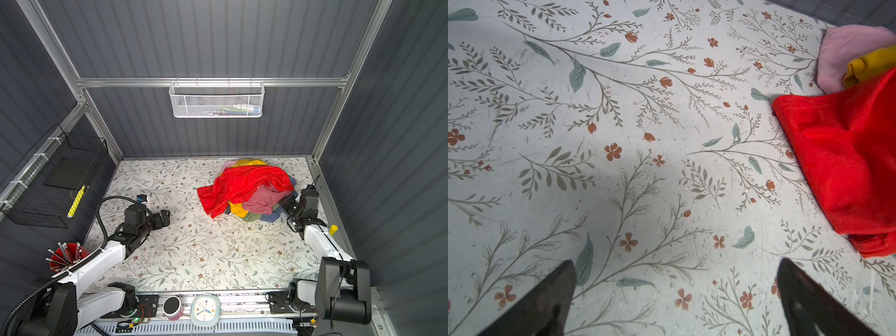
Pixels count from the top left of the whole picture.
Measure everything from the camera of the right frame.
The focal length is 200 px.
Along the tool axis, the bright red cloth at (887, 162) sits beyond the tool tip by 12.8 cm.
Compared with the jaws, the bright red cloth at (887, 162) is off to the right.
